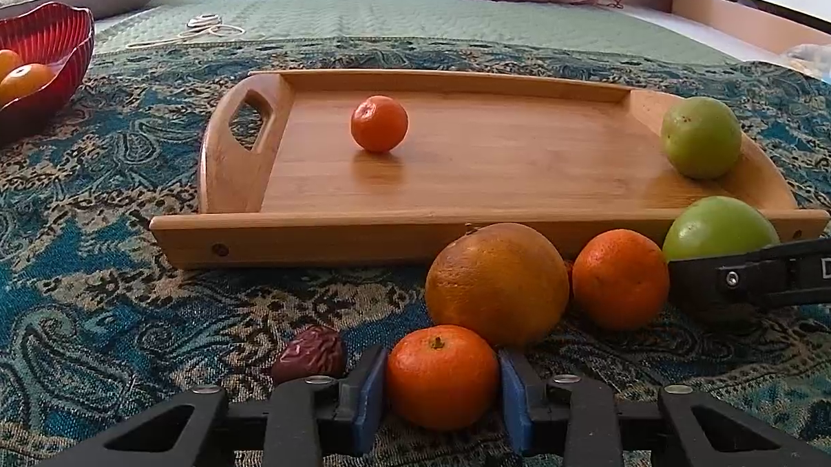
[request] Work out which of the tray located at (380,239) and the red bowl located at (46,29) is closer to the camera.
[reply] tray
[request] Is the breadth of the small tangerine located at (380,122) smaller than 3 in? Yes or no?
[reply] yes
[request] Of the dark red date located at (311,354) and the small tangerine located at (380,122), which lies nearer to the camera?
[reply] dark red date
